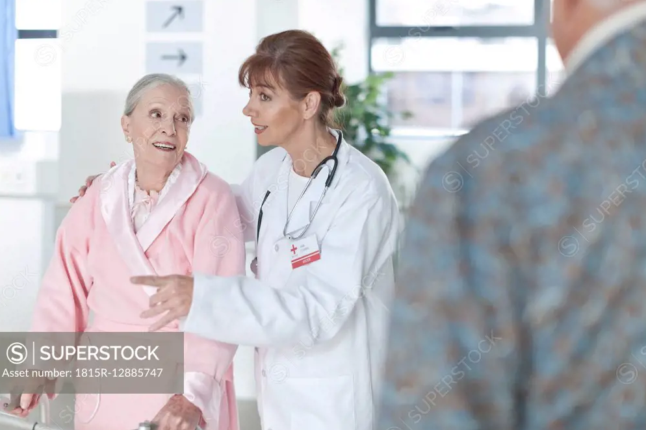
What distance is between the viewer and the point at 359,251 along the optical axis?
1620 mm

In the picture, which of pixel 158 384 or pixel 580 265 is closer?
pixel 580 265

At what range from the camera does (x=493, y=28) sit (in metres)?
4.60

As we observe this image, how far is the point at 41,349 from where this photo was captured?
1.71m

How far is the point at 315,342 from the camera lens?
165cm

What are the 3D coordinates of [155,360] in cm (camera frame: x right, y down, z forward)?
(-40, 35, 175)

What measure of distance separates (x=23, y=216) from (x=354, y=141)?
5.63 feet

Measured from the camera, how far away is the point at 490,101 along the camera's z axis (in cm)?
468

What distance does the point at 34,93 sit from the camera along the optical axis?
3470mm

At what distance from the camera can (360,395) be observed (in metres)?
1.71

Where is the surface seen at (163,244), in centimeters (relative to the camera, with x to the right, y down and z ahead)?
(-39, 7, 178)

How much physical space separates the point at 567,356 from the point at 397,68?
174 inches

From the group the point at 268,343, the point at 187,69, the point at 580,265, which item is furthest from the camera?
the point at 187,69

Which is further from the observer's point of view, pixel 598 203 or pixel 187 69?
pixel 187 69

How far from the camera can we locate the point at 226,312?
152 centimetres

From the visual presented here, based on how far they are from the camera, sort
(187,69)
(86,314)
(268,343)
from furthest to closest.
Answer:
(187,69) > (86,314) > (268,343)

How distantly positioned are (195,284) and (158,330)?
1.03 feet

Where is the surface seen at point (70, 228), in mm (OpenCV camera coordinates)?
(-631, 35, 1823)

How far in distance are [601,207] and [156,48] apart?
10.5 ft

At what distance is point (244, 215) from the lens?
6.78 feet

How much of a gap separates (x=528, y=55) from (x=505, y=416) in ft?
14.8

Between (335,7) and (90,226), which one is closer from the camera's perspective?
(90,226)

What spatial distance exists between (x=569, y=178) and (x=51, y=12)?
3.49 m
